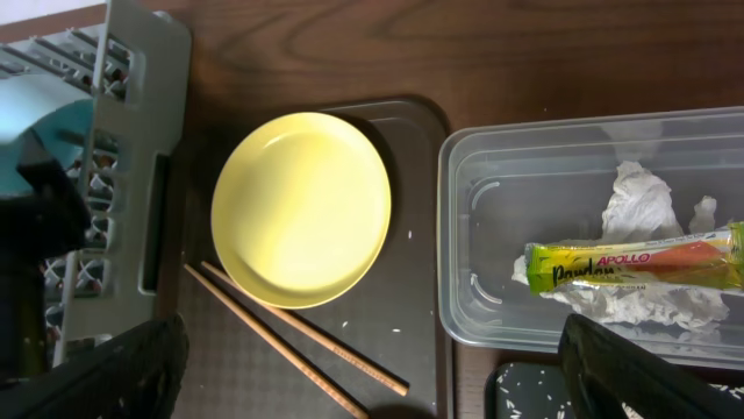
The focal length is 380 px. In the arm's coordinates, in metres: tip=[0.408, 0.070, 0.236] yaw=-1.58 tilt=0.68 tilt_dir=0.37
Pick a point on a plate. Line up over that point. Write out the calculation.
Plate: pixel (300, 201)
Going straight down, the gripper lands at: (449, 301)
Error right in the picture ≈ -0.143 m
Error up in the picture ≈ 0.093 m
Picture right, in the arm's axes = (cos(yaw), sin(yaw)) = (cos(-1.58), sin(-1.58)) = (-0.009, -1.000)
Picture up, in the arm's axes = (-sin(yaw), cos(yaw)) = (1.000, -0.009)
Move = error right · picture right + error up · picture up = -0.143 · (-0.009, -1.000) + 0.093 · (1.000, -0.009) = (0.094, 0.142) m
Goal = tip + move = (0.408, 0.070) + (0.094, 0.142) = (0.502, 0.212) m
Distance to move = √(0.094² + 0.142²) = 0.170 m
Lined up already (within 0.02 m)? 0.170 ≥ 0.02, so no
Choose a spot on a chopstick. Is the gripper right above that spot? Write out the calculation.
Chopstick: pixel (285, 349)
Going straight down, the gripper lands at: (449, 301)
Error right in the picture ≈ -0.155 m
Error up in the picture ≈ -0.048 m
Picture right, in the arm's axes = (cos(yaw), sin(yaw)) = (cos(-1.58), sin(-1.58)) = (-0.009, -1.000)
Picture up, in the arm's axes = (-sin(yaw), cos(yaw)) = (1.000, -0.009)
Move = error right · picture right + error up · picture up = -0.155 · (-0.009, -1.000) + (-0.048) · (1.000, -0.009) = (-0.047, 0.155) m
Goal = tip + move = (0.408, 0.070) + (-0.047, 0.155) = (0.361, 0.225) m
Distance to move = √((-0.047)² + 0.155²) = 0.162 m
Lined up (within 0.02 m)? 0.162 ≥ 0.02, so no
